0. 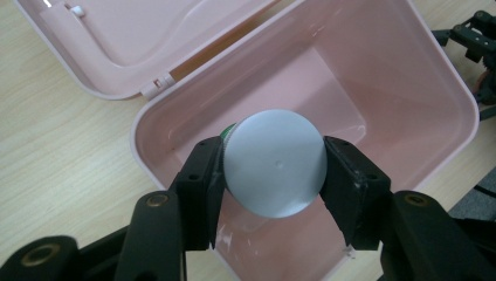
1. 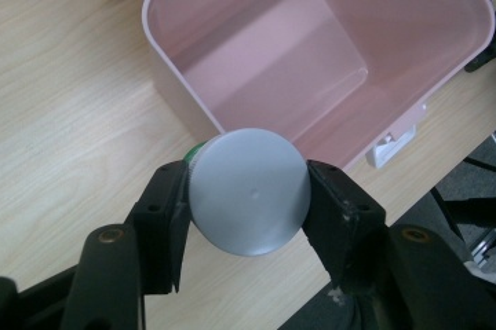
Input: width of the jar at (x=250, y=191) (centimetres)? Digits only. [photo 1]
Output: 3.9
